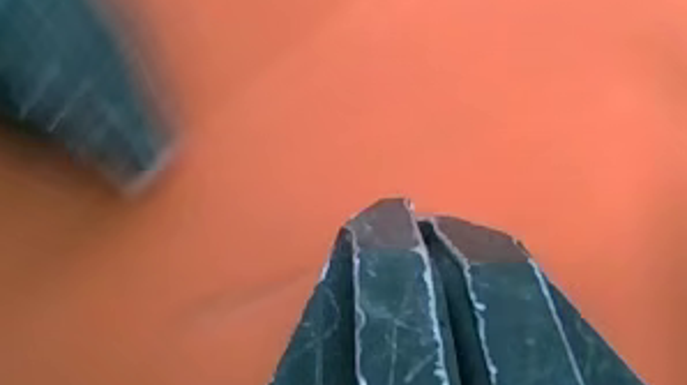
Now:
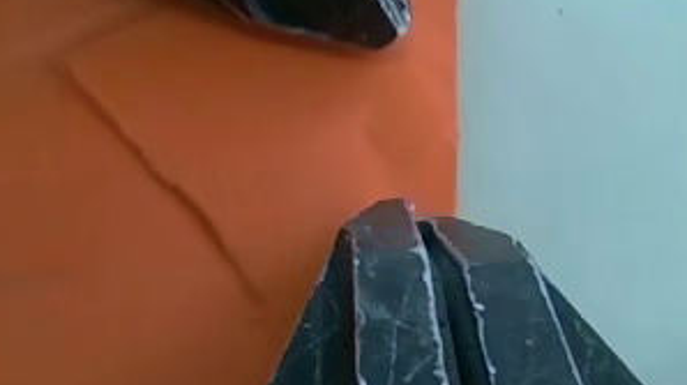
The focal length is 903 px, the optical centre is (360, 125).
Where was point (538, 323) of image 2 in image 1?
on the gripper
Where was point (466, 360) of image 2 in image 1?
on the gripper
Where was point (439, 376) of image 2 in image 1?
on the gripper
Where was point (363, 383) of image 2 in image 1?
on the gripper
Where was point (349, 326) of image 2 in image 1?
on the gripper
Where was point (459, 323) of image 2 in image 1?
on the gripper
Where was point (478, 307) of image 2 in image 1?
on the gripper
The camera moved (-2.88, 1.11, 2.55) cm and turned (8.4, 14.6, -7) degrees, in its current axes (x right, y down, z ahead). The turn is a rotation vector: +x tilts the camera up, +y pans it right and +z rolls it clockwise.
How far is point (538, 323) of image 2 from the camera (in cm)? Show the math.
Match in image 1: it moves with the camera, so can't triangulate
Depth ≈ 7.1 cm
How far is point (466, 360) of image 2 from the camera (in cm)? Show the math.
Match in image 1: it moves with the camera, so can't triangulate
Depth ≈ 6.8 cm
